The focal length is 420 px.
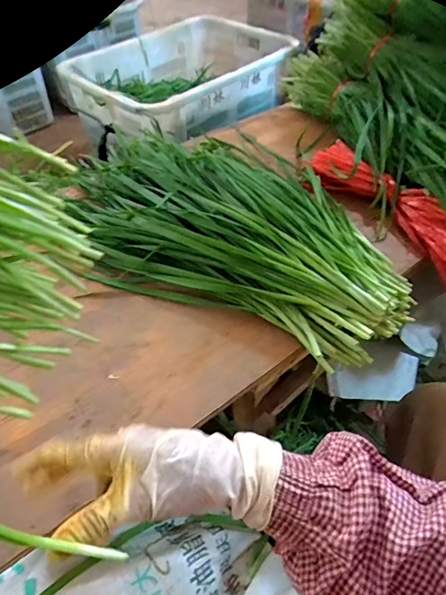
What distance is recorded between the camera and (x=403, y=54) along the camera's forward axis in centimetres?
59.3

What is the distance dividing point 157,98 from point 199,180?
0.80 metres

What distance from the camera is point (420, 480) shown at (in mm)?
331

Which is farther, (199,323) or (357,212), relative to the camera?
(357,212)

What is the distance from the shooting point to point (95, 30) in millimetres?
1458

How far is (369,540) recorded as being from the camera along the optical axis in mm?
267

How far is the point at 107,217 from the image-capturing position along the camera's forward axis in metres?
0.56

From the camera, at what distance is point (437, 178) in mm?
521

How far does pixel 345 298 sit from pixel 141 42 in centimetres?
119.0

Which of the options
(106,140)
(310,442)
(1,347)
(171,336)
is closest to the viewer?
(1,347)

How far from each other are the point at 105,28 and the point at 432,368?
1.50m

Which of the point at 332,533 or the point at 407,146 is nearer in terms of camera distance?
the point at 332,533

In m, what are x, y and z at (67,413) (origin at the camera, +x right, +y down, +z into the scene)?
(-0.154, 0.114, 0.417)

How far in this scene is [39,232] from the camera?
0.22m

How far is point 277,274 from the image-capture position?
459 mm

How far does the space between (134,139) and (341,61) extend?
591mm

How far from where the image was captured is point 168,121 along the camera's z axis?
3.409 ft

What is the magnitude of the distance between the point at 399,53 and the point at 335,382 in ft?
1.64

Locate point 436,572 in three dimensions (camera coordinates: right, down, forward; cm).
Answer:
(12.9, 16.6, 25.4)

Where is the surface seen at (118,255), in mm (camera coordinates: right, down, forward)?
(-130, -52, 522)

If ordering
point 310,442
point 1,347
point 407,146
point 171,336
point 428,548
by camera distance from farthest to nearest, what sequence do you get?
point 310,442 > point 407,146 > point 171,336 > point 428,548 > point 1,347

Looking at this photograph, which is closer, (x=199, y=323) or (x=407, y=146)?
(x=199, y=323)

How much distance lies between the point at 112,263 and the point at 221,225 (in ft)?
0.47
